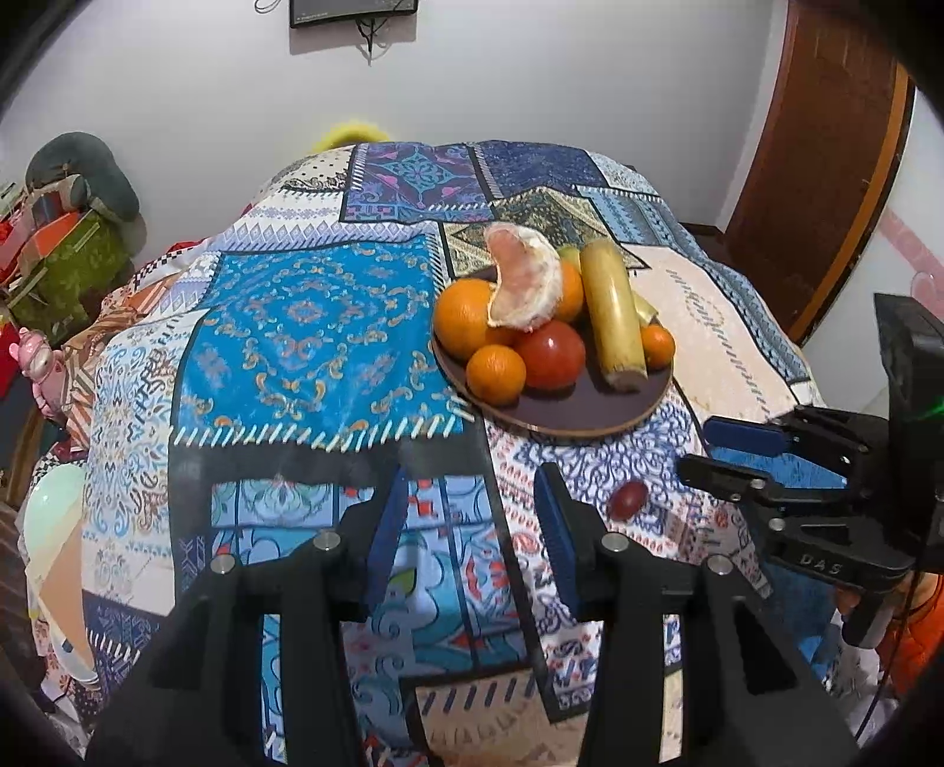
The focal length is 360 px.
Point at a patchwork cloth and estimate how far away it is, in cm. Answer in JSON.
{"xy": [307, 331], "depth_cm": 26.4}
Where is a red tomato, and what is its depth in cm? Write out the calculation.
Position in the image: (552, 354)
Edge pixels: (543, 325), (562, 390)
Size in pixels = √((562 - 543)² + (390 - 325)²) = 68 px
True size ≈ 4.4 cm
Distance from the camera = focal length · true size / size in pixels = 360 · 4.4 / 68 = 23.3 cm
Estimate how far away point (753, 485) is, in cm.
12.1
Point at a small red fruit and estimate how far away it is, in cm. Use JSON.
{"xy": [627, 500], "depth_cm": 19.2}
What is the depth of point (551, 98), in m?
1.051
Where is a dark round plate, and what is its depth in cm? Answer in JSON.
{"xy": [590, 407], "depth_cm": 24.3}
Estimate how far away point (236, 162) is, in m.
0.895
